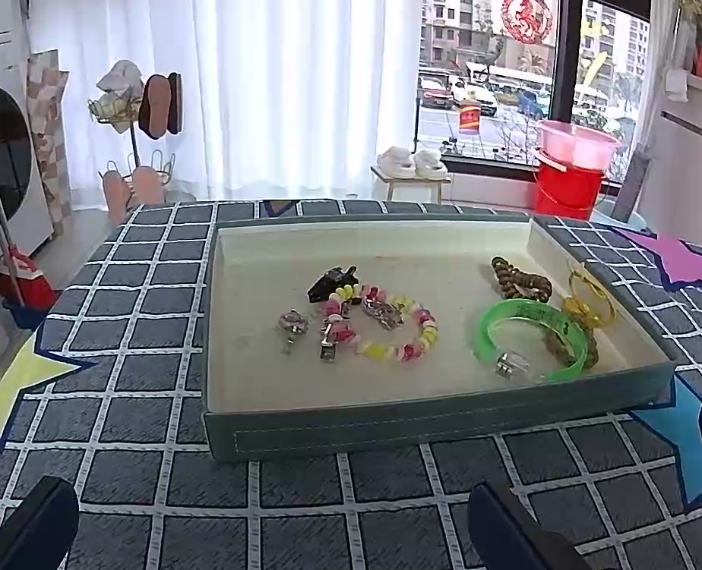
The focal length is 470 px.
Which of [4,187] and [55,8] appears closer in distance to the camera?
[4,187]

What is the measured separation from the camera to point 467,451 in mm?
225

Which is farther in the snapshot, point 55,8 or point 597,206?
point 597,206

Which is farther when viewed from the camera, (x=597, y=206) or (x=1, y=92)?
(x=597, y=206)

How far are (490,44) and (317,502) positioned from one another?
2.113 m

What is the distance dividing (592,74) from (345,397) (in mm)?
2283

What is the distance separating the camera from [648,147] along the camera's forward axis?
183.6 cm

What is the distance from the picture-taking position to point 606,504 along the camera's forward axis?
197 millimetres

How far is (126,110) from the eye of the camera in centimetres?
155.8

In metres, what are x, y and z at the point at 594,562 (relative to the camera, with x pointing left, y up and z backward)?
(-0.120, -0.121, -0.169)

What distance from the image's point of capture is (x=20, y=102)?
1.306 m

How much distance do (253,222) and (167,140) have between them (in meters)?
1.645

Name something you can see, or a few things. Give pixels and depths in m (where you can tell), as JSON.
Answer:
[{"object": "shallow grey-blue tray", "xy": [419, 423], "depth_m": 0.216}, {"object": "grey checked cloth", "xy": [252, 556], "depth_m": 0.166}, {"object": "brown bead bracelet", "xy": [518, 279]}, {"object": "green bangle", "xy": [533, 338]}]

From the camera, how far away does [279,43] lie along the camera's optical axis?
1.618m

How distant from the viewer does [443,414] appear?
0.216 metres

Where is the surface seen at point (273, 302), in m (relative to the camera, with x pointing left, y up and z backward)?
(0.054, -0.012, -0.323)

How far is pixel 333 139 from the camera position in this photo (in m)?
1.843

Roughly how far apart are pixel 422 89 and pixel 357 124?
0.366 metres
